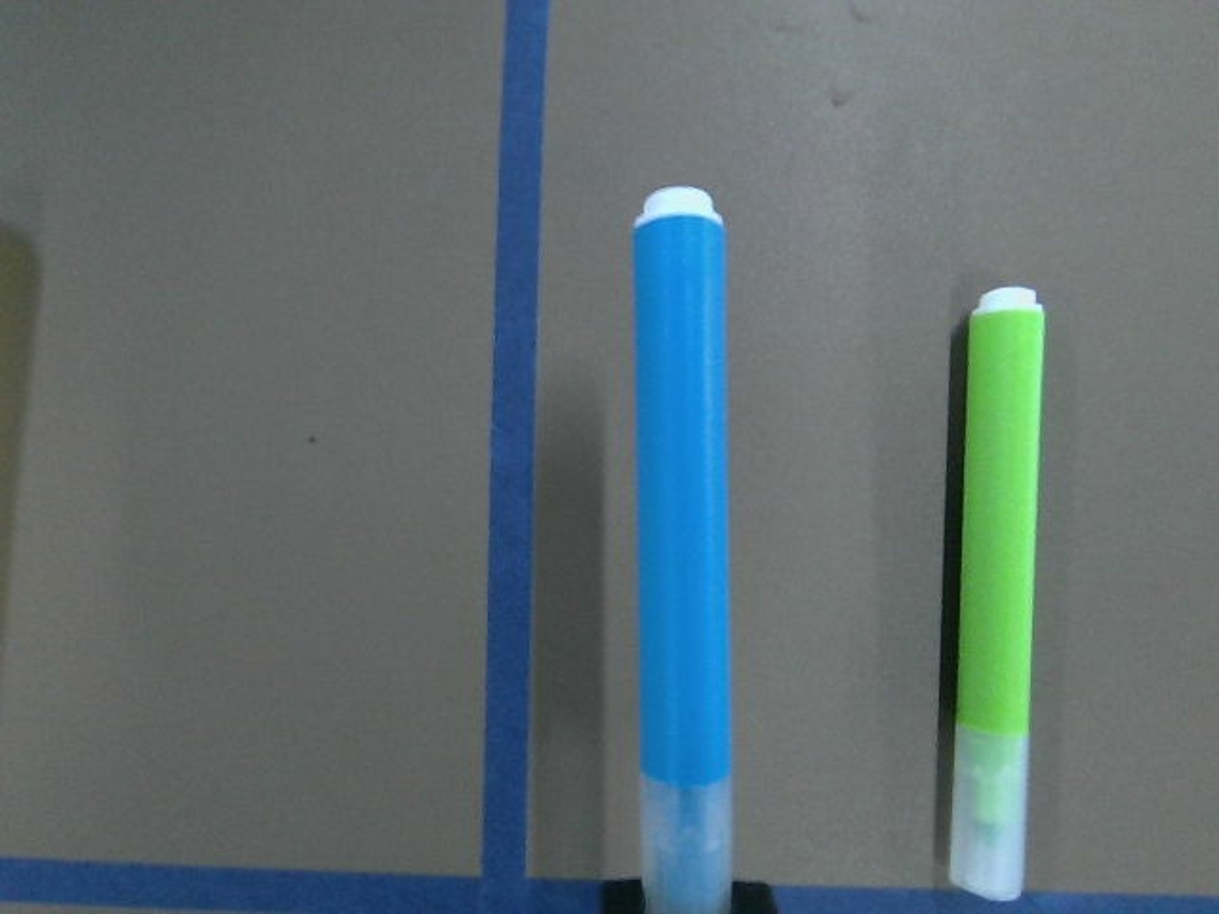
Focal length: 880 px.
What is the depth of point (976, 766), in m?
0.191
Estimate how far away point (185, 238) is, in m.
0.205
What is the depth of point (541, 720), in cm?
20.0
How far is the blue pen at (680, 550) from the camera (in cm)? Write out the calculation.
Actual span ≈ 1.5 cm
Edge pixels: (640, 551), (728, 549)
Span in pixels = sqrt((728 - 640)^2 + (551 - 549)^2) = 88 px
Depth = focal length * actual span / span in pixels = 880 * 1.5 / 88 = 15.0 cm
